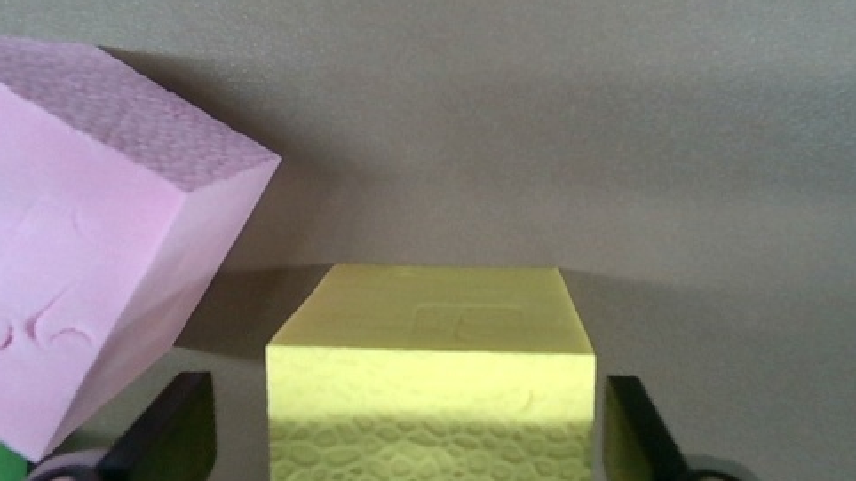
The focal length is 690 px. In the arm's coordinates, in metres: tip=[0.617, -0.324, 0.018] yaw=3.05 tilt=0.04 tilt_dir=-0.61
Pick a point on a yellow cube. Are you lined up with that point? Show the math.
Yellow cube: pixel (432, 389)
Going straight down, the gripper lands at: (408, 416)
Offset right in the image ~ 0.009 m
Offset up in the image ~ 0.022 m
Image right, in the arm's axes = (cos(yaw), sin(yaw)) = (cos(3.05), sin(3.05)) = (-0.996, 0.091)
Image up, in the arm's axes = (-sin(yaw), cos(yaw)) = (-0.091, -0.996)
Move = offset right * image right + offset up * image up = 0.009 * (-0.996, 0.091) + 0.022 * (-0.091, -0.996) = (-0.011, -0.021) m
Goal = tip + move = (0.617, -0.324) + (-0.011, -0.021) = (0.606, -0.345) m
Distance to move = sqrt((-0.011)**2 + (-0.021)**2) = 0.024 m
Lined up (within 0.02 m)? 0.024 >= 0.02, so no
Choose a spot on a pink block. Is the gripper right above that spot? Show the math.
Pink block: pixel (64, 206)
Going straight down, the gripper lands at: (408, 416)
Offset right in the image ~ -0.059 m
Offset up in the image ~ 0.056 m
Image right, in the arm's axes = (cos(yaw), sin(yaw)) = (cos(3.05), sin(3.05)) = (-0.996, 0.091)
Image up, in the arm's axes = (-sin(yaw), cos(yaw)) = (-0.091, -0.996)
Move = offset right * image right + offset up * image up = -0.059 * (-0.996, 0.091) + 0.056 * (-0.091, -0.996) = (0.054, -0.061) m
Goal = tip + move = (0.617, -0.324) + (0.054, -0.061) = (0.671, -0.385) m
Distance to move = sqrt(0.054**2 + (-0.061)**2) = 0.081 m
Lined up (within 0.02 m)? 0.081 >= 0.02, so no
